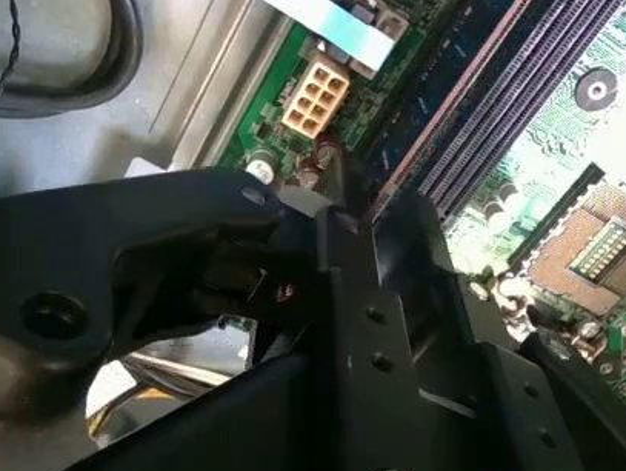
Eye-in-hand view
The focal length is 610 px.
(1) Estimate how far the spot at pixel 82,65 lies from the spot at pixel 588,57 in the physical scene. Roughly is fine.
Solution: about 0.14 m
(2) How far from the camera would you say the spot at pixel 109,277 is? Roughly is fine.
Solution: about 0.08 m
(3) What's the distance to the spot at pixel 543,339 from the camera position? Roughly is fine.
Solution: about 0.11 m
